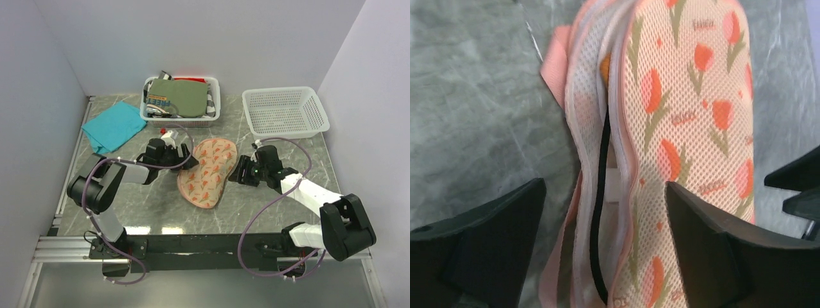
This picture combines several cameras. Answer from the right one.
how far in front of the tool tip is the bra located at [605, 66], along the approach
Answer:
Roughly 4.9cm.
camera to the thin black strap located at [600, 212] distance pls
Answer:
Roughly 15.3cm.
